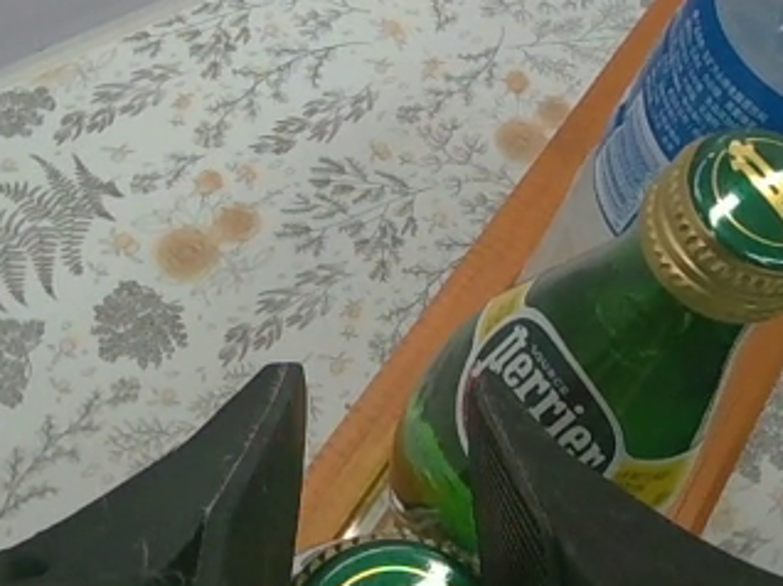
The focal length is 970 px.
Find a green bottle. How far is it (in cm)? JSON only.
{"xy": [614, 348], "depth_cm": 17.2}
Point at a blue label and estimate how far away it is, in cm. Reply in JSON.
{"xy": [700, 89], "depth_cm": 19.9}
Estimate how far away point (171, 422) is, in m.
0.595
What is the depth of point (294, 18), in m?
0.752
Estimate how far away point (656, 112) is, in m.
0.214
